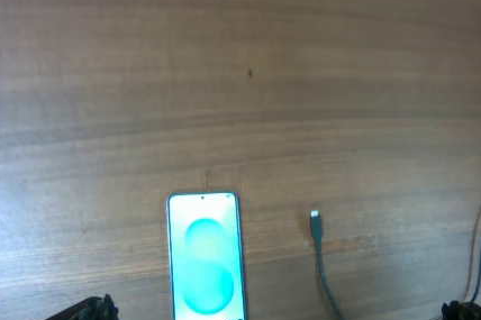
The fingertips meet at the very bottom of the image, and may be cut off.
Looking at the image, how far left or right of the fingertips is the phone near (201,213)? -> Left 8.4 cm.
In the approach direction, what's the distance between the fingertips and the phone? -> Roughly 24.5 cm.
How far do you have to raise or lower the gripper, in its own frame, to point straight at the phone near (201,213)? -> Down 11.1 cm.
